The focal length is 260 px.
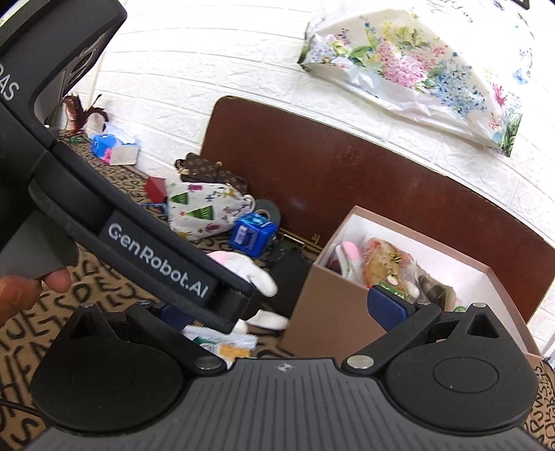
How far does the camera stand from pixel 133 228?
0.206 ft

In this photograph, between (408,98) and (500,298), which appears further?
(408,98)

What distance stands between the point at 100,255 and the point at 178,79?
68.1 centimetres

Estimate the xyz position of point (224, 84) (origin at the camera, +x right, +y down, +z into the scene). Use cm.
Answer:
(-14.1, -32.6, 53.0)

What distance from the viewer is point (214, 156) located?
56.3 cm

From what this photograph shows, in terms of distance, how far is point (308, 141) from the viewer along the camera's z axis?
47.9cm

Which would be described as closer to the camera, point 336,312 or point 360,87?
point 336,312

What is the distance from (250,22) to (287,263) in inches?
21.56

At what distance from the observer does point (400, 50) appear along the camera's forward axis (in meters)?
0.352

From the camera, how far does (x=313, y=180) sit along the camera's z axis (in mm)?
491

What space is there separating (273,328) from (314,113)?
0.403 metres

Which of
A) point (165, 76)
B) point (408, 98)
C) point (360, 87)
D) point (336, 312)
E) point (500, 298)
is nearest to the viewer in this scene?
point (336, 312)

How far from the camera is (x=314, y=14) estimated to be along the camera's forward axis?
39.2 cm

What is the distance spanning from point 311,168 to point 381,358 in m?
0.453

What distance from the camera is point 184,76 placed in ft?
1.835

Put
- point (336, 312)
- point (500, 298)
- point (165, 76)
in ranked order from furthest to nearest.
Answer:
1. point (165, 76)
2. point (500, 298)
3. point (336, 312)

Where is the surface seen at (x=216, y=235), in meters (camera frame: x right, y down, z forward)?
(-0.121, 0.019, 0.449)

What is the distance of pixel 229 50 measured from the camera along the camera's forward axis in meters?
0.505

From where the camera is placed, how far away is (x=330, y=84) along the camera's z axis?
45.9 cm

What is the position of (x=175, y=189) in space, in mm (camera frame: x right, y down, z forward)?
(-175, -55, 387)

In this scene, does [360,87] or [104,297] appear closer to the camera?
[104,297]

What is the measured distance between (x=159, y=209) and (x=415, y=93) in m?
0.521

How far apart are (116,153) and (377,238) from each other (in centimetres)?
68.3
